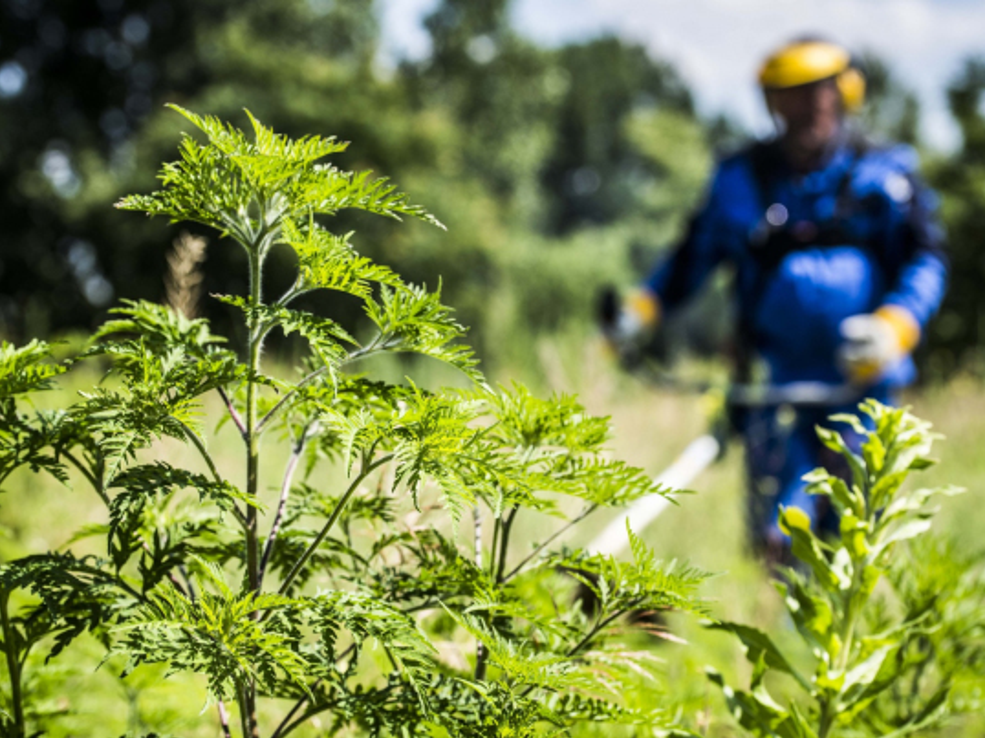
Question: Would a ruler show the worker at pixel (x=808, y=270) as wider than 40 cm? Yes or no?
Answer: yes

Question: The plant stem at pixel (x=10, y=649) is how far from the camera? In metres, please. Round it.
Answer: 1.03 m

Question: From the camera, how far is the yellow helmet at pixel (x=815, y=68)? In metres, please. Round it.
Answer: 2.64 m

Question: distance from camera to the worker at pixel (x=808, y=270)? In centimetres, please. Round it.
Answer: 266 cm

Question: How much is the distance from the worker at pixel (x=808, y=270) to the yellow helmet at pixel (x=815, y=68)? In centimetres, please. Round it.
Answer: 46 cm

